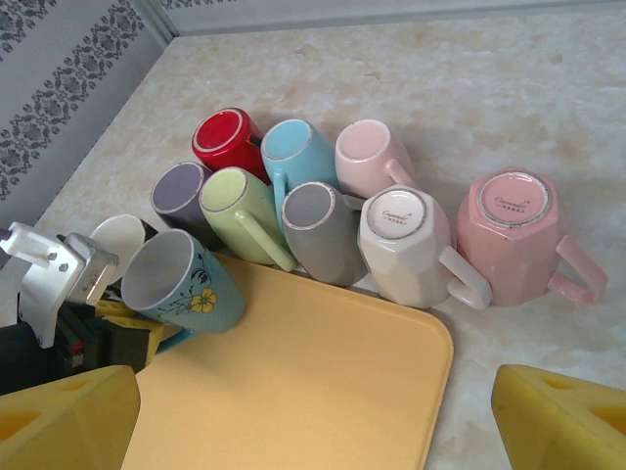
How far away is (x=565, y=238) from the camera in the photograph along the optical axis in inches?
10.62

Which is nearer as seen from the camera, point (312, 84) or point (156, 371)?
point (156, 371)

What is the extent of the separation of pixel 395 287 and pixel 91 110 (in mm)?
748

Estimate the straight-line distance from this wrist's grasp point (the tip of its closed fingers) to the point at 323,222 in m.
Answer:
0.24

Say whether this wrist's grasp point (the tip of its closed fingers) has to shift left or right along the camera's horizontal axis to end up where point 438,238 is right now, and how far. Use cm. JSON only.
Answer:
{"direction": "right", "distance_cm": 9.5}

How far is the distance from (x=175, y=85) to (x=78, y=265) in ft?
1.88

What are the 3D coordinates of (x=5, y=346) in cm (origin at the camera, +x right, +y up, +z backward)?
(-20.7, -7.2, -25.6)

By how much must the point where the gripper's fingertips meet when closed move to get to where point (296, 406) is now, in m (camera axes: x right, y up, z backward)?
(-0.016, -0.122, -0.267)

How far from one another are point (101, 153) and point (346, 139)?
549 mm

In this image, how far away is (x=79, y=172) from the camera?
2.302 feet

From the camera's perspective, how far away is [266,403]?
37.1 cm

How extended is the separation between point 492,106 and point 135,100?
0.65 m

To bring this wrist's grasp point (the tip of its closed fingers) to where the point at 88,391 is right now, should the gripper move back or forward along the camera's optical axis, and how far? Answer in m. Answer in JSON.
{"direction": "back", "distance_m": 0.018}

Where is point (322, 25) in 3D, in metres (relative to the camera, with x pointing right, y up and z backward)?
(0.016, 0.373, -0.669)

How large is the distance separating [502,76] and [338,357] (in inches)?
15.27

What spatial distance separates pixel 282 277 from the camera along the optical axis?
1.413 ft

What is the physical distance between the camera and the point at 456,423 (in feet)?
1.03

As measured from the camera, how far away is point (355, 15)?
0.65 m

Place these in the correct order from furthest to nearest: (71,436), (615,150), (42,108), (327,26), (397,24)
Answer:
(42,108) → (327,26) → (397,24) → (615,150) → (71,436)

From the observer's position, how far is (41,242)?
10.36 inches

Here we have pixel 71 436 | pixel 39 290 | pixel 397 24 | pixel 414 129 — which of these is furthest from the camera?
pixel 397 24

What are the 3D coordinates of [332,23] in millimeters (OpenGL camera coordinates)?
(33, 375, -663)

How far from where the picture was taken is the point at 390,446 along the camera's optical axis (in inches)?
12.49

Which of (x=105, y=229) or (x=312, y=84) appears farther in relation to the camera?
(x=312, y=84)

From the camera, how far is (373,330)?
36.9 cm

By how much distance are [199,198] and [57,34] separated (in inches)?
21.30

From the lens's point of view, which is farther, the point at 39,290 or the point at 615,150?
the point at 615,150
